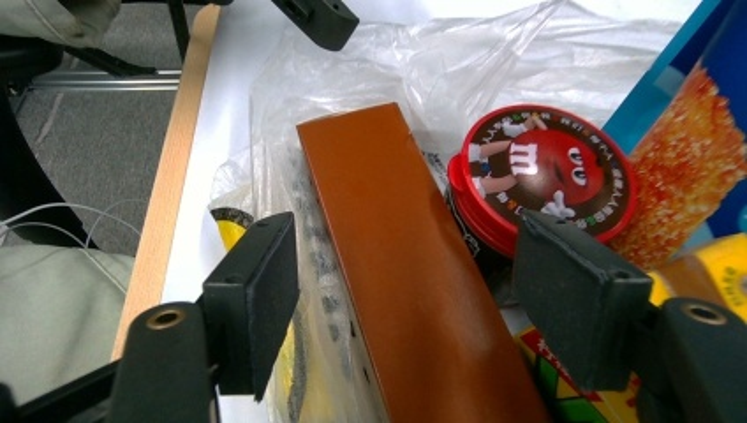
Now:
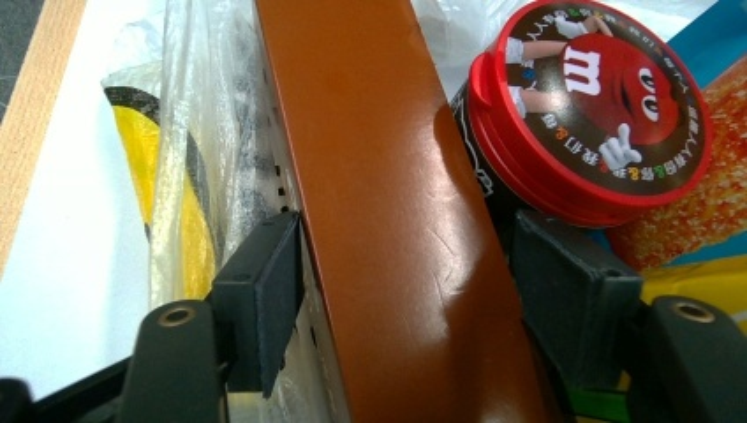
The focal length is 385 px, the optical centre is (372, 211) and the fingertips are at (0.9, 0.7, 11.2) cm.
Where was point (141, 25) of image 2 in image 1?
[229, 164]
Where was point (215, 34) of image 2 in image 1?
[276, 158]
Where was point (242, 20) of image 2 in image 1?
[292, 147]
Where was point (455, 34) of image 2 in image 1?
[439, 136]
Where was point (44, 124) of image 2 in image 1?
[167, 237]
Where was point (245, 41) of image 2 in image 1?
[295, 159]
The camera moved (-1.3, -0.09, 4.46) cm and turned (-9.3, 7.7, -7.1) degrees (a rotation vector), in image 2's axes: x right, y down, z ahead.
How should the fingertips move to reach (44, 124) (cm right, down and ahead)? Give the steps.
In image 1: (167, 237)
Lens distortion: small
With the camera's turn undone = (167, 237) rotated by (9.3, -7.7, 7.1) degrees = (95, 142)
Parallax in x = 95 - 44 = 51 px
Pixels from centre = 95 - 372 = -277 px
Depth = (focal length * move right - pixels from centre * move ahead) / parallax = (385 * (-1.3) - (-277) * 4.46) / 51 = (-500.5 - (-1235.42)) / 51 = 734.92 / 51 = 14.4 cm
Right of the camera = (x - centre x) * depth / focal length = (44 - 372) * 14.4 / 385 = -12.3 cm
Down from the camera = (y - centre y) * depth / focal length = (124 - 211) * 14.4 / 385 = -3.3 cm
Offset = (right, down, depth) - fingertips = (-12.3, -3.3, 14.4) - (0.9, 0.7, 11.2) = (-13.2, -4.0, 3.2) cm
Is that point where the fingertips would close? no
